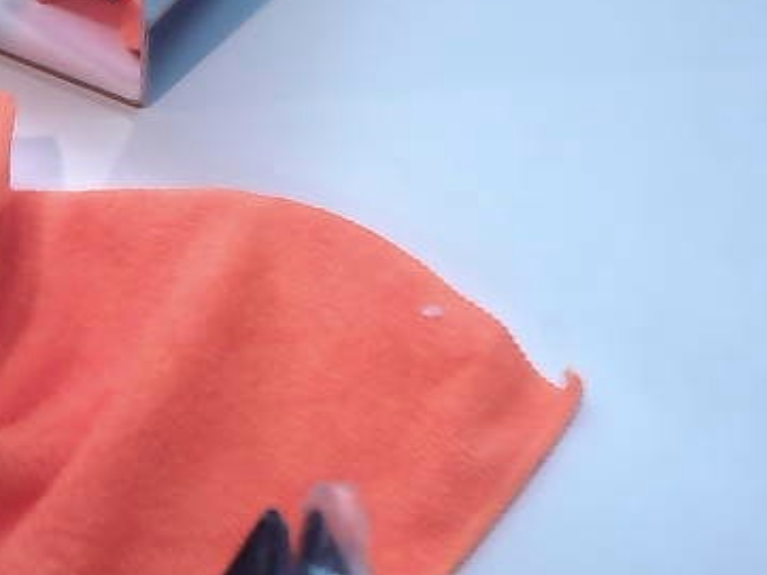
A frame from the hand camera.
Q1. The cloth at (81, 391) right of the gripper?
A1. Nope.

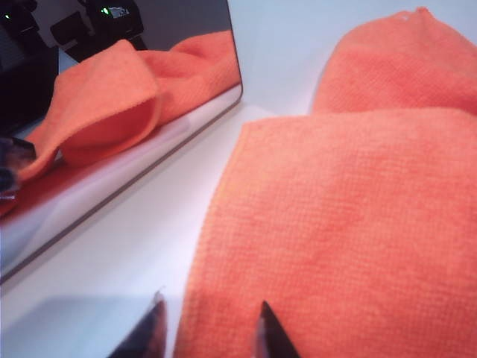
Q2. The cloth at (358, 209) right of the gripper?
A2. Yep.

